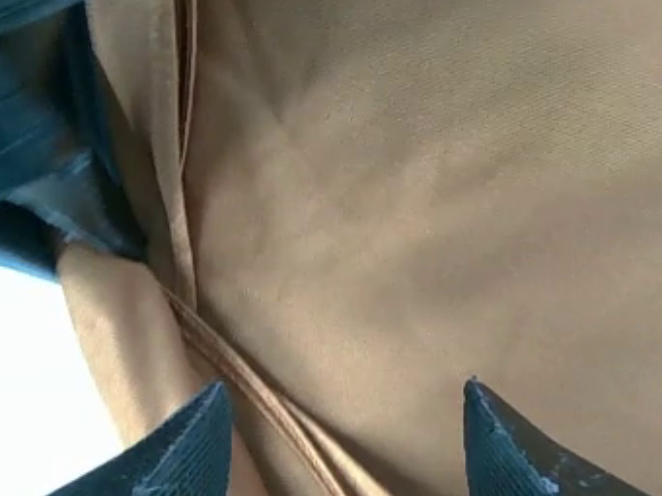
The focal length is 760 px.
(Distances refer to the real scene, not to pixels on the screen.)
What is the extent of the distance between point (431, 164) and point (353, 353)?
0.054 meters

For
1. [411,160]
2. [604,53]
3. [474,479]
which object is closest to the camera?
[474,479]

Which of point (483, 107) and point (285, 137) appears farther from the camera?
point (285, 137)

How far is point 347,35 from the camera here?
191 millimetres

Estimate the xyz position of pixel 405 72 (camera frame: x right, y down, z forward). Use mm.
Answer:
(18, -42, 186)

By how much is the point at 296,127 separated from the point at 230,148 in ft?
0.068

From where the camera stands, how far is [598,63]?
0.167 meters

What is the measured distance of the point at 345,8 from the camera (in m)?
0.191

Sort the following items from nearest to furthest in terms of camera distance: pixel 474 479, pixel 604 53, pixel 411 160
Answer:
pixel 474 479
pixel 604 53
pixel 411 160

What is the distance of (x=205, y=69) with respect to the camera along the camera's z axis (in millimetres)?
209

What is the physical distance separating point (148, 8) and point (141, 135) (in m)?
0.034

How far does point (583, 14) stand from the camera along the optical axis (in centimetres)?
16.8

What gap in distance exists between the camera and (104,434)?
0.247m

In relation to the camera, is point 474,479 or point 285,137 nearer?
point 474,479

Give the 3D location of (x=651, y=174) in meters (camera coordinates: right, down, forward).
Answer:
(0.070, -0.016, 0.166)

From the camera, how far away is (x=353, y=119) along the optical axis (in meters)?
0.194

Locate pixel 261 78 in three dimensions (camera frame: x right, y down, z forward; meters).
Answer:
(-0.018, -0.044, 0.203)

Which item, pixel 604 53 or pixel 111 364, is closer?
pixel 604 53

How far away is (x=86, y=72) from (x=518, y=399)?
0.133 meters

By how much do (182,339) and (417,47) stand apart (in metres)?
0.101

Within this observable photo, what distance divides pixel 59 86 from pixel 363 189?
76mm

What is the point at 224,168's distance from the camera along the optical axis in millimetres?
211

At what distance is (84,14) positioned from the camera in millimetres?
190
